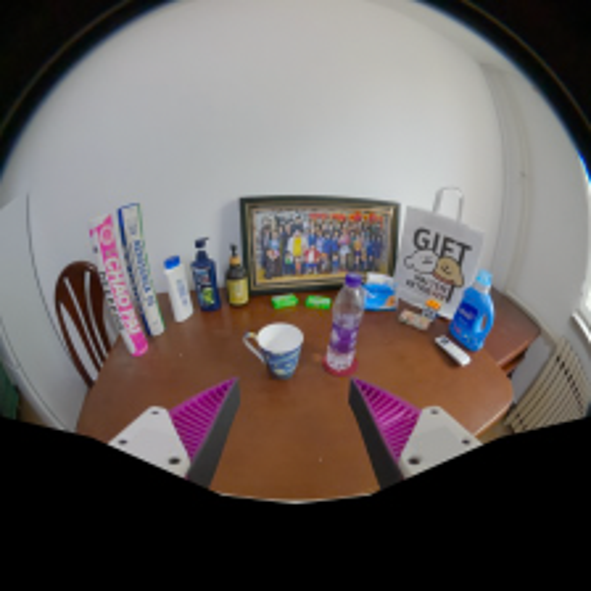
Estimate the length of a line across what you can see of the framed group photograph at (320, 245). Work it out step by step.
Physical size: about 32.1 cm
Endpoints: (317, 200), (324, 287)
Size in pixels = sqrt((324 - 317)^2 + (287 - 200)^2) = 87 px
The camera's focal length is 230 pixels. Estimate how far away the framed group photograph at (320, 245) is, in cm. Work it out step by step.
Depth = focal length * physical size / size in pixels = 230 * 32.1 / 87 = 84.9 cm
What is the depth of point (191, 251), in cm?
78.9
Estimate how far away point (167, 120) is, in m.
0.521
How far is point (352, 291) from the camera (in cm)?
43.4
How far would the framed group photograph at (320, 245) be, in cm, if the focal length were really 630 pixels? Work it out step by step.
Depth = focal length * physical size / size in pixels = 630 * 32.1 / 87 = 232.4 cm
